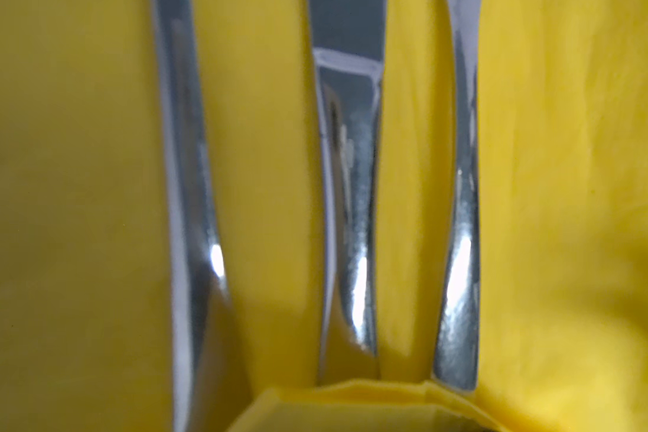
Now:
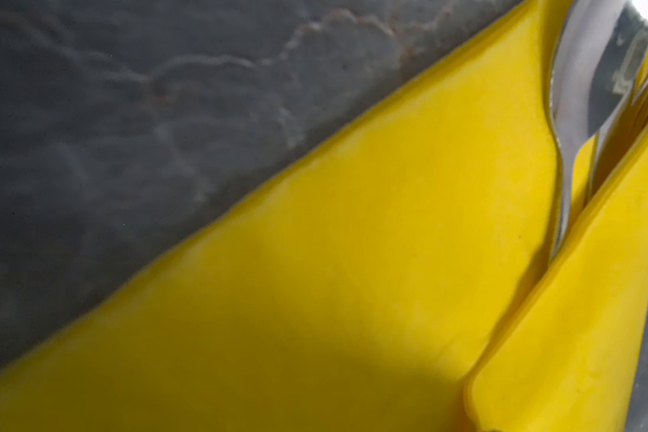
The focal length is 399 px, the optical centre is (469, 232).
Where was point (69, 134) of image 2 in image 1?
out of view
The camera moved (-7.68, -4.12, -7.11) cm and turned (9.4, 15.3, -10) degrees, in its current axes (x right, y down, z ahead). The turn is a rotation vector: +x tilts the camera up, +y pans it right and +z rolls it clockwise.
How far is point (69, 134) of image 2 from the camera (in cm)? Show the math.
Same point in image 1: out of view, so can't triangulate
Depth ≈ 4.7 cm
